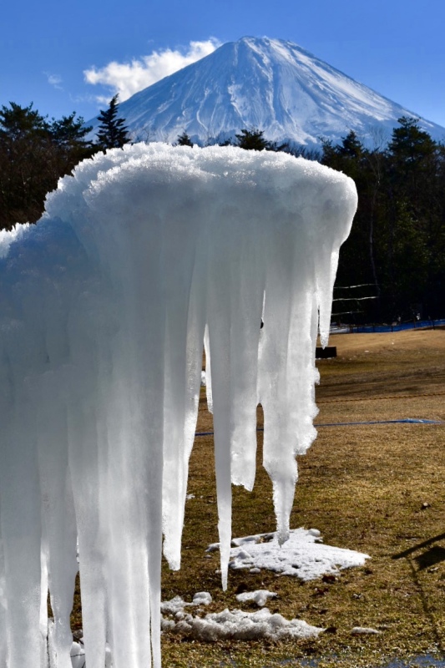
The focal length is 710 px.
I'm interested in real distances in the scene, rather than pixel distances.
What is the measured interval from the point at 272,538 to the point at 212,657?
215cm

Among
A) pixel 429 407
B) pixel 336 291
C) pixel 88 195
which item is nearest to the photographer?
pixel 88 195

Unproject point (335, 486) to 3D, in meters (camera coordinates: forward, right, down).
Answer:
(8.35, 1.32, 1.79)

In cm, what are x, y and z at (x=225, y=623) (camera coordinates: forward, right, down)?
(483, 2, 196)

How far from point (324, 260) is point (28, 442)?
3.36 ft

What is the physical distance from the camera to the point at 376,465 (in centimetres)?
920

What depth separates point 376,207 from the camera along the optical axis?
37125mm

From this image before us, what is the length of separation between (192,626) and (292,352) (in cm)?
318

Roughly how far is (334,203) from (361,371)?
19496 millimetres

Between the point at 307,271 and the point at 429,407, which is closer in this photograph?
the point at 307,271

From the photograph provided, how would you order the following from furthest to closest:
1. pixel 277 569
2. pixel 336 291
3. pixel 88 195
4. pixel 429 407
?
pixel 336 291 → pixel 429 407 → pixel 277 569 → pixel 88 195

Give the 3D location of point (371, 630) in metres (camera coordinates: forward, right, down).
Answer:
(4.65, 0.98, 1.93)

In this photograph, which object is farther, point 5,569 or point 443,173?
point 443,173

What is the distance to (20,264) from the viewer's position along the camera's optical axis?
6.44ft

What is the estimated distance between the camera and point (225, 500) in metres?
2.44

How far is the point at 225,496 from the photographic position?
2432 millimetres

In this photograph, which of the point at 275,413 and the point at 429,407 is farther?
the point at 429,407

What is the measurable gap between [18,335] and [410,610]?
156 inches

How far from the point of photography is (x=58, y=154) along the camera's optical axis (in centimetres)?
3094

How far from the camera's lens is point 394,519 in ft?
22.7

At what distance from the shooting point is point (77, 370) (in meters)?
2.04

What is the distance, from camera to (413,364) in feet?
71.1

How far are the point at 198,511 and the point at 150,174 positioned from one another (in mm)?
6133
